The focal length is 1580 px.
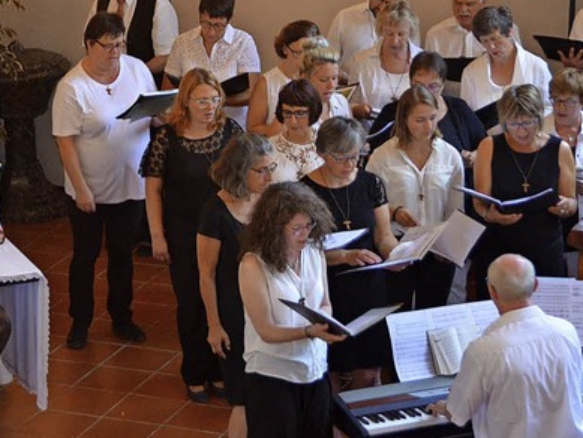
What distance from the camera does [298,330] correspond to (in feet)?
18.9

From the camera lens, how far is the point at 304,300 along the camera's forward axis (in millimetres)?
5887

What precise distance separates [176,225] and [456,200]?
1314mm

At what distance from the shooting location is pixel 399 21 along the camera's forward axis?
26.9 ft

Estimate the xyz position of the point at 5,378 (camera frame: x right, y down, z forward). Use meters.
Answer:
(-1.40, 0.78, 7.67)

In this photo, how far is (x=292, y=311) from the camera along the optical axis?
5.80 m

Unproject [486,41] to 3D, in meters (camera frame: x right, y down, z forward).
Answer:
(1.01, -0.92, 8.20)

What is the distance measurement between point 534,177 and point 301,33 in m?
1.54

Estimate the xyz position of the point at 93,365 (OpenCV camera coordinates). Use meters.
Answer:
(-1.01, 0.74, 8.01)

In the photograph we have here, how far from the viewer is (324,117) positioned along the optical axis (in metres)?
7.72

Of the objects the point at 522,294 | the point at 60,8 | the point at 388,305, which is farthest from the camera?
the point at 60,8

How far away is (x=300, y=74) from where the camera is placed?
25.1 ft

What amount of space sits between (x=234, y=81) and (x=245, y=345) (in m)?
3.21

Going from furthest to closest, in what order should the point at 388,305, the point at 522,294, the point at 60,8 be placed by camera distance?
the point at 60,8 → the point at 388,305 → the point at 522,294

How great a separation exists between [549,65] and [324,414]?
4121 millimetres

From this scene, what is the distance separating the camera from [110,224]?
321 inches

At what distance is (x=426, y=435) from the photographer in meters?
5.90

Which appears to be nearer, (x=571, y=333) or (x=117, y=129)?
(x=571, y=333)

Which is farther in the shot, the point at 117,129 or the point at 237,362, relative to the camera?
the point at 117,129

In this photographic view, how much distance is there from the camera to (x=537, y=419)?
544cm

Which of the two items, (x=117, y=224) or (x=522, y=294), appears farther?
(x=117, y=224)

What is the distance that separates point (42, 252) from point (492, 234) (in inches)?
136

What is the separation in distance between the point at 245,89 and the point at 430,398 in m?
3.43
